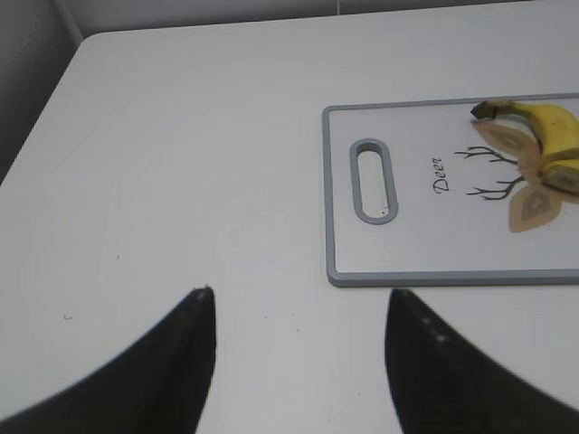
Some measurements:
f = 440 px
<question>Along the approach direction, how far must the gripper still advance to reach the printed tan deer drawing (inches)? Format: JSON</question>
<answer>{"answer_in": 10.7}</answer>
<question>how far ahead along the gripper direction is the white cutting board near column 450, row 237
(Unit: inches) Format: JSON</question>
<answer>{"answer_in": 9.9}</answer>
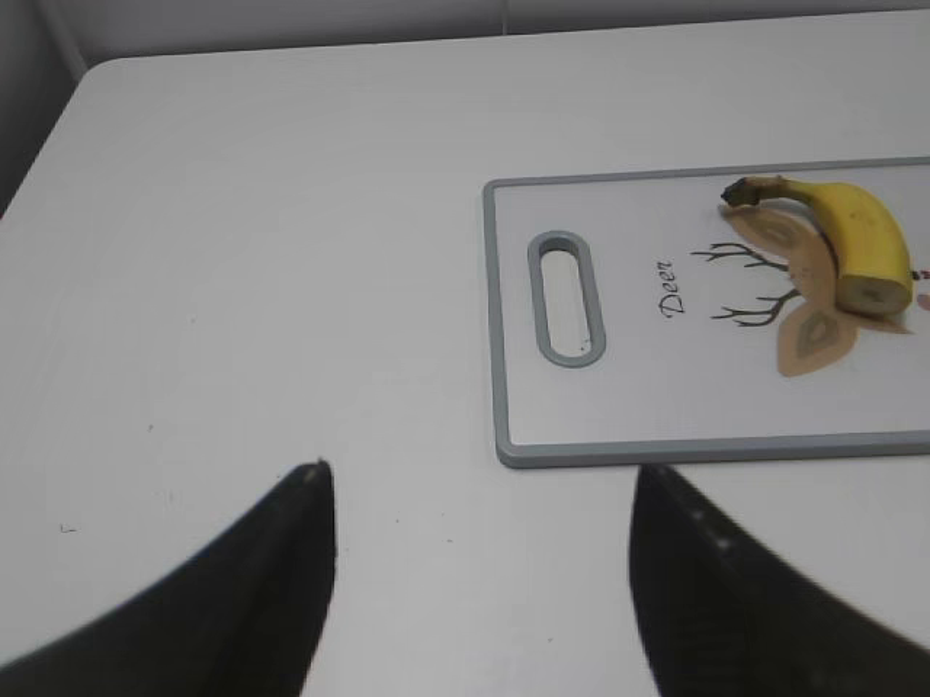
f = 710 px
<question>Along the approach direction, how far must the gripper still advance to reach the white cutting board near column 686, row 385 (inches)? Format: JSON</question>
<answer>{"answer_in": 10.1}</answer>
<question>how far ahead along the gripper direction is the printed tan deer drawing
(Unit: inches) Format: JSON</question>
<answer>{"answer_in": 11.2}</answer>
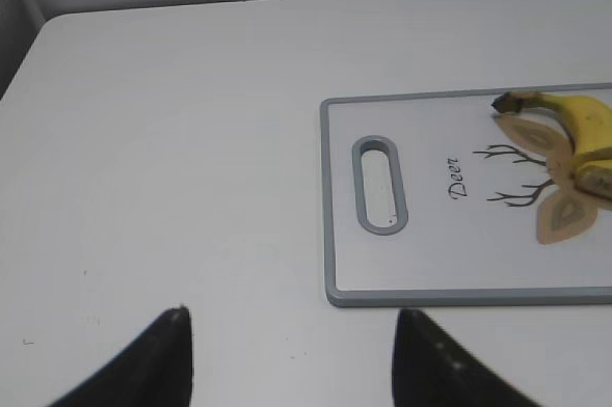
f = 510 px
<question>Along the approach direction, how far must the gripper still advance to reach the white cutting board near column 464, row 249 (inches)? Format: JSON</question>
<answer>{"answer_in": 9.8}</answer>
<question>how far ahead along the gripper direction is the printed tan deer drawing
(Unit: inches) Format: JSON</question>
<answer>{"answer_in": 10.7}</answer>
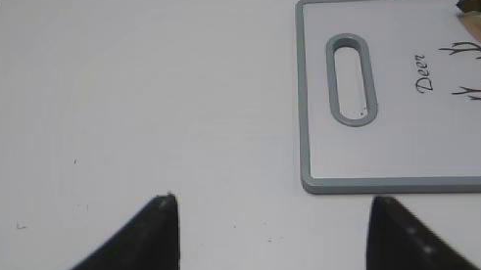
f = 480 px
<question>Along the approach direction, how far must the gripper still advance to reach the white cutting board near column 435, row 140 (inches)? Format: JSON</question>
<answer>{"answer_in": 9.9}</answer>
